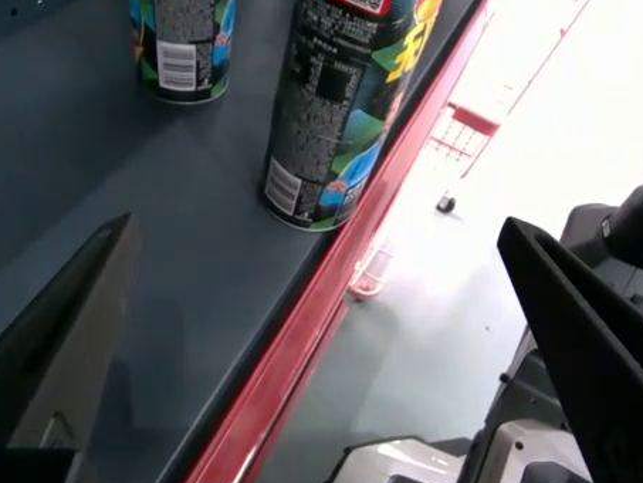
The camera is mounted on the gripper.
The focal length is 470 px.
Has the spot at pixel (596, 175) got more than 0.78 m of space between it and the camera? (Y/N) Y
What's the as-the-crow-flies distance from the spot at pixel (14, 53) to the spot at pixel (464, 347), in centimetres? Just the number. 132
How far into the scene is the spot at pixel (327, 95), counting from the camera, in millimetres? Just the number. 218
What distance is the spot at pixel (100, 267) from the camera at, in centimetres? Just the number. 10
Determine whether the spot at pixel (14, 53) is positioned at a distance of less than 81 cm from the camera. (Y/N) Y
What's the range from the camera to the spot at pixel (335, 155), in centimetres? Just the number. 25
